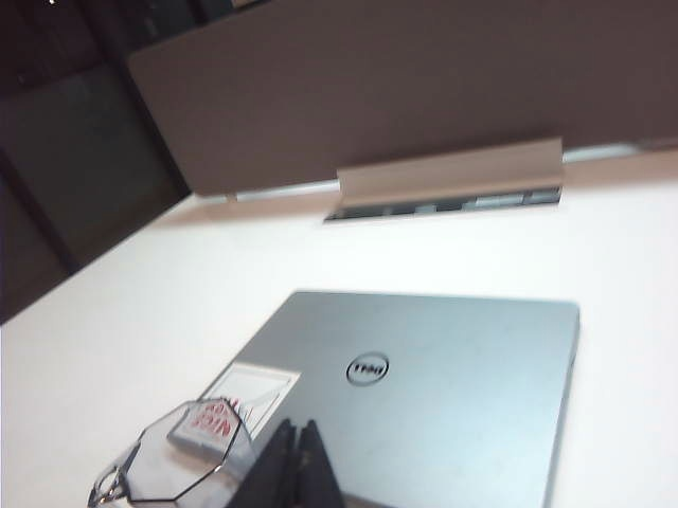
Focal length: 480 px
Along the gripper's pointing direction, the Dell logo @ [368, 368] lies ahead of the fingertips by 10.1 in.
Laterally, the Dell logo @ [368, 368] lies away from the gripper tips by 1.0 in to the right.
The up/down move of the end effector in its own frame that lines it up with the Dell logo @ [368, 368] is 9.4 in down.
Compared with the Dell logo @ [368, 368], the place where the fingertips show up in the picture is lower.
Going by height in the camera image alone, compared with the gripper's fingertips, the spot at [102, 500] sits lower.
